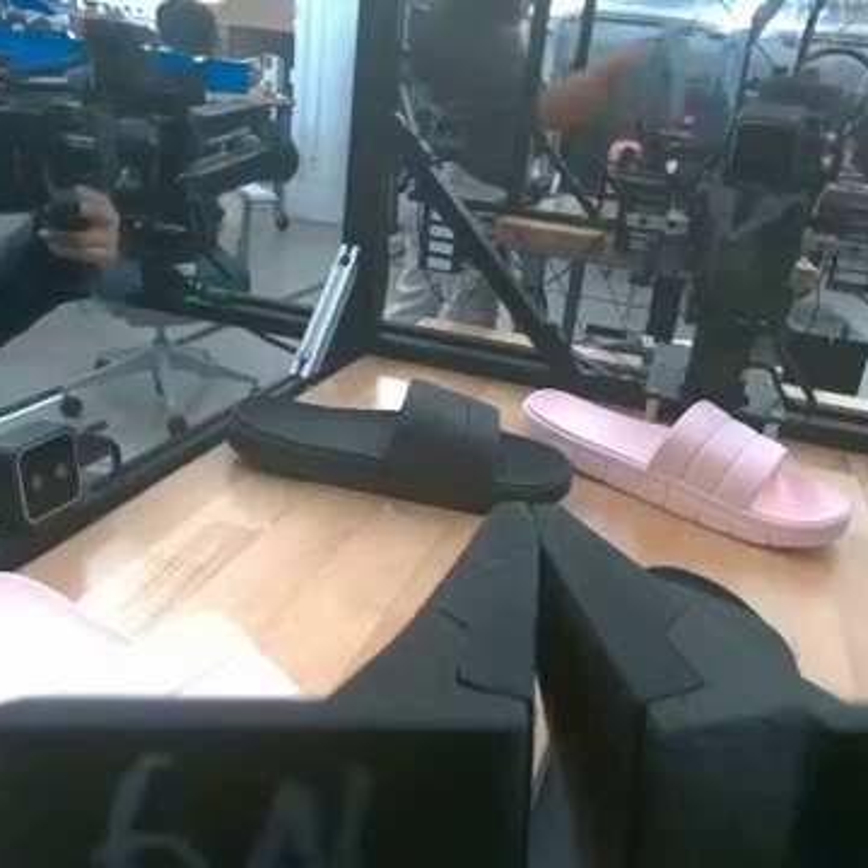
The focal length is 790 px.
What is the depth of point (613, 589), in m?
0.08
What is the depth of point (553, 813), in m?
0.27
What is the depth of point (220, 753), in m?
0.04
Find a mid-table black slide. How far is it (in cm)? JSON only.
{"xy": [430, 454], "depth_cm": 50.4}
